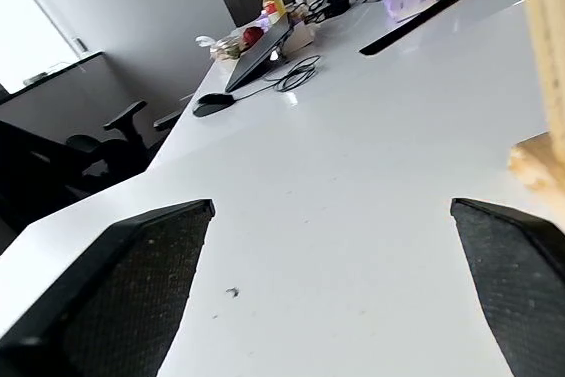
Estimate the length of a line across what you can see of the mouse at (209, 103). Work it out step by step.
True size ≈ 10.6 cm
Edges: (193, 110), (231, 95)
Size in the image = √((231 - 193)² + (110 - 95)²) = 41 px
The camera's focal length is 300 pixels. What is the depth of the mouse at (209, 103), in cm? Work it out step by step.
Distance from the camera = focal length · true size / size in the image = 300 · 10.6 / 41 = 77.6 cm
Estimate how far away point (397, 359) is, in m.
0.182
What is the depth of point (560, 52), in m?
0.156
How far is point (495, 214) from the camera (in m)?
0.077
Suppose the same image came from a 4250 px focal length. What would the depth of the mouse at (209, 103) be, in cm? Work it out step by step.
Distance from the camera = focal length · true size / size in the image = 4250 · 10.6 / 41 = 1098.8 cm
